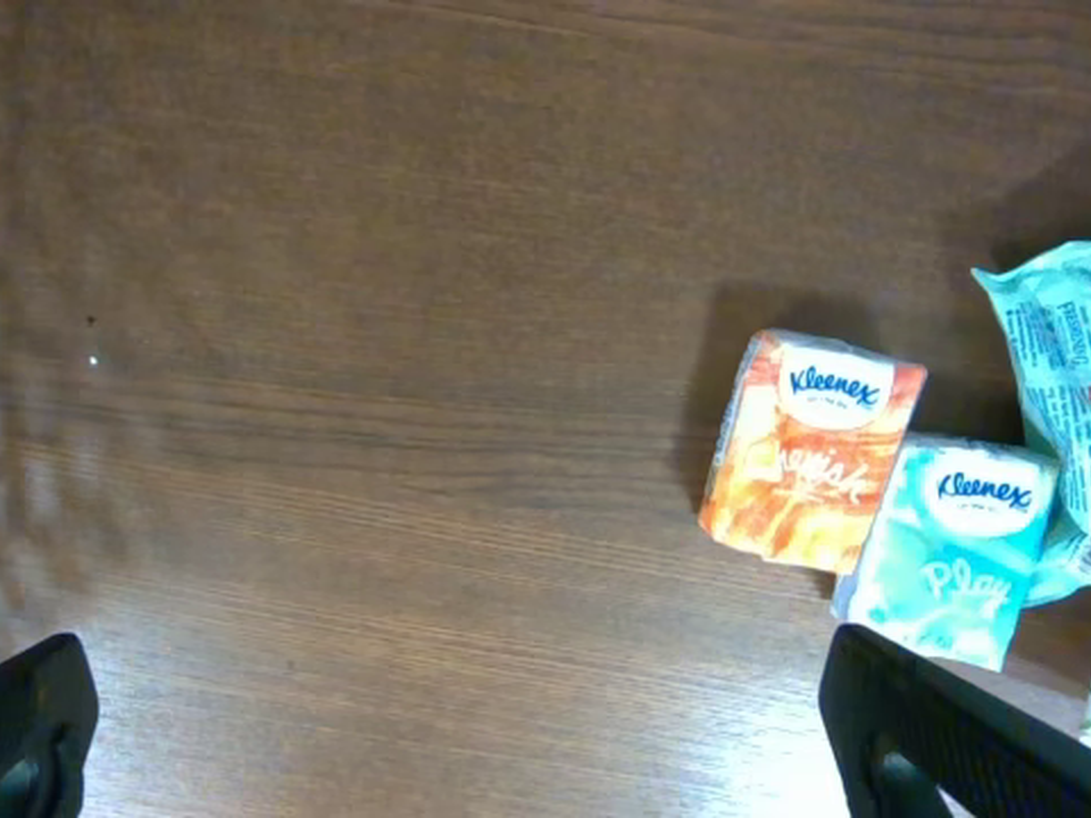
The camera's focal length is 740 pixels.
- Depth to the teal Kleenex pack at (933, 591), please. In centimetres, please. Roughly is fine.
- Roughly 24 centimetres.
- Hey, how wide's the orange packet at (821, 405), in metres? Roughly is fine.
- Roughly 0.06 metres.
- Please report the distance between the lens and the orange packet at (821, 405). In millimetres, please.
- Roughly 243 millimetres.
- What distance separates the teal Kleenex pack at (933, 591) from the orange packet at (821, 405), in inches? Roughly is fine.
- Roughly 3 inches.
